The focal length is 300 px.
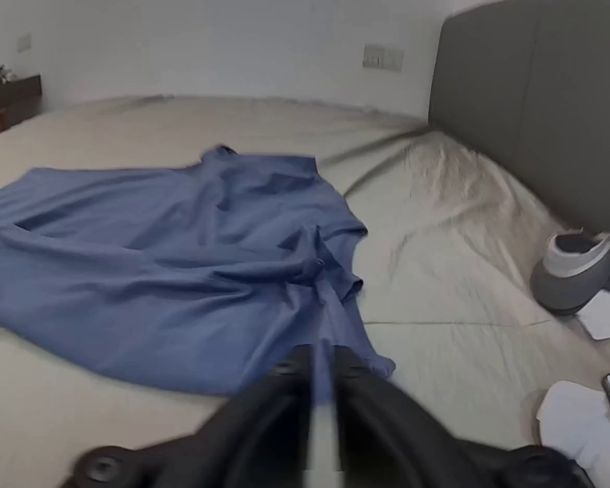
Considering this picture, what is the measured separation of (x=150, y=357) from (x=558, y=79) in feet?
2.460

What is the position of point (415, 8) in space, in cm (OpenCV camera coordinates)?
(46.6, -101.6, 94.6)

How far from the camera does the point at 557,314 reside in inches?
9.34

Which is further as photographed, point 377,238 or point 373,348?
point 377,238

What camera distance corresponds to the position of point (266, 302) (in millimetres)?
245

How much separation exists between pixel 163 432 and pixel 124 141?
2.328ft

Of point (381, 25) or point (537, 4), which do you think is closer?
point (537, 4)

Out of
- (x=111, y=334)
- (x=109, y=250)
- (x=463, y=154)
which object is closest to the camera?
(x=111, y=334)

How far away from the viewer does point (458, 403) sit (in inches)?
7.00

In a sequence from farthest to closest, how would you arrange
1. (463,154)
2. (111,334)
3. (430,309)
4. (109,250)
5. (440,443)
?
1. (463,154)
2. (109,250)
3. (430,309)
4. (111,334)
5. (440,443)

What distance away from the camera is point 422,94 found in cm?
116.6

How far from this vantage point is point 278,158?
478 millimetres

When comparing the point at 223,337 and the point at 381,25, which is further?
the point at 381,25

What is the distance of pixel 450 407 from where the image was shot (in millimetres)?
176

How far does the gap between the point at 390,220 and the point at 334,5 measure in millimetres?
1143

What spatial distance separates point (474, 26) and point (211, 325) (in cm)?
108.6

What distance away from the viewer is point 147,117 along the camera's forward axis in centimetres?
87.0

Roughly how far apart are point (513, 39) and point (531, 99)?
196 millimetres

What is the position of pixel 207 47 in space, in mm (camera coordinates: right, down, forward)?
(-461, -884, 1111)

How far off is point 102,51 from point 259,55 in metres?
0.884

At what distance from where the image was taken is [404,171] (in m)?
0.560

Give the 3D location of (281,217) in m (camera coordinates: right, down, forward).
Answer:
(-0.029, -0.032, 0.364)

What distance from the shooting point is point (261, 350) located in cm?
20.1
